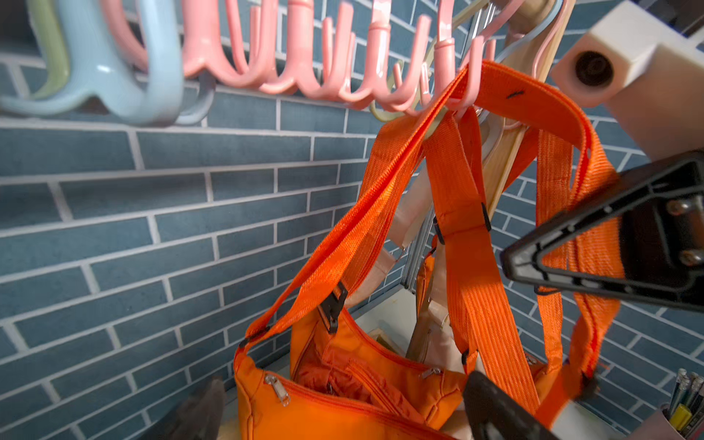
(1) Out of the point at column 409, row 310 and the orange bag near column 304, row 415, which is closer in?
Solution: The orange bag near column 304, row 415.
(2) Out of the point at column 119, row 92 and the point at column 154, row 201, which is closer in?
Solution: The point at column 119, row 92.
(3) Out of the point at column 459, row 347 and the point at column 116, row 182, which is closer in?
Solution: The point at column 116, row 182.
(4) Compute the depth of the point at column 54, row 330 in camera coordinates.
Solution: 0.255 metres.
